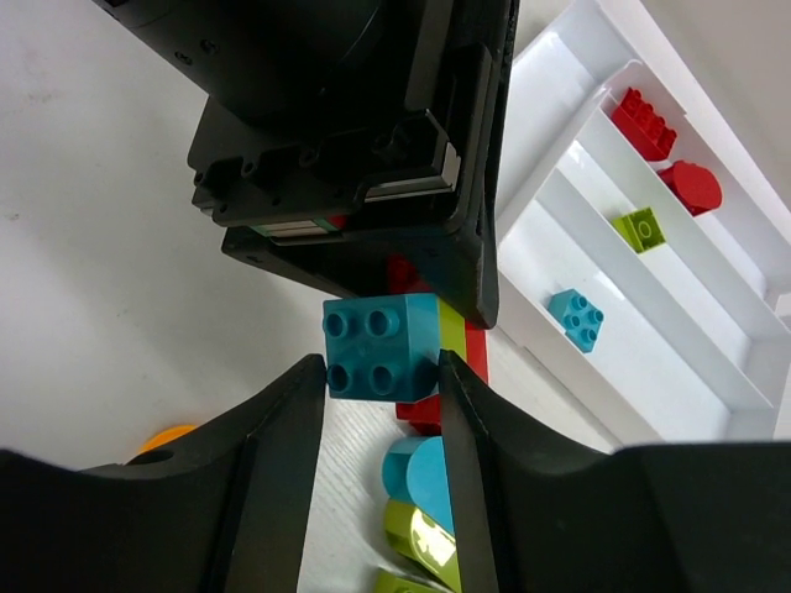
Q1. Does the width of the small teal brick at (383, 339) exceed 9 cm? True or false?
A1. False.

